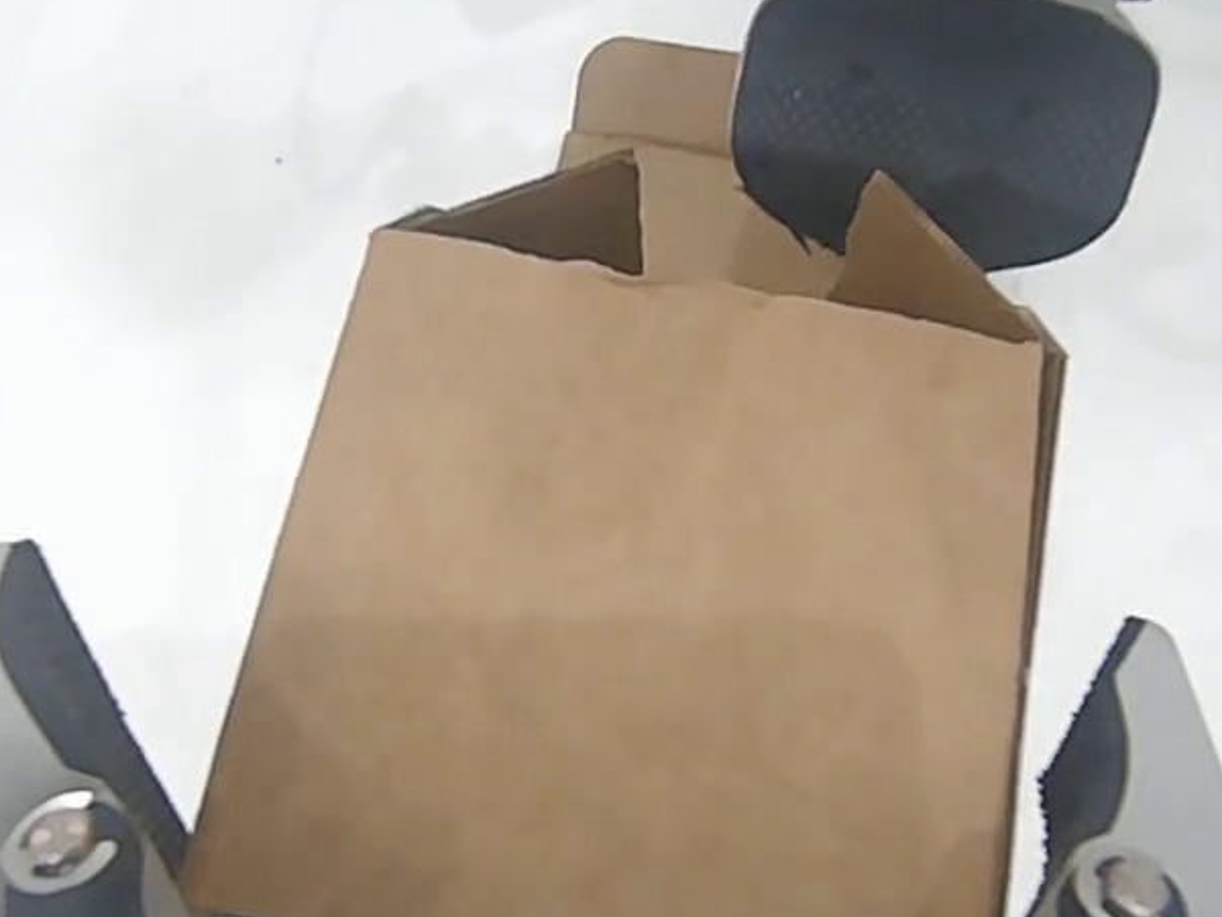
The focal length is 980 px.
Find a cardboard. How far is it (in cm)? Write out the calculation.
Pixel: (634, 681)
Endpoints: (308, 448), (1031, 614)
Apparent size = √((1031 − 308)² + (614 − 448)²) = 742 px
Physical size ≈ 8.5 cm
Distance = focal length × physical size / apparent size = 980 × 8.5 / 742 = 11.2 cm
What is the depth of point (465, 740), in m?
0.102
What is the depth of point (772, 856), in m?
0.101
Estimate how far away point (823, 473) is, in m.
0.111
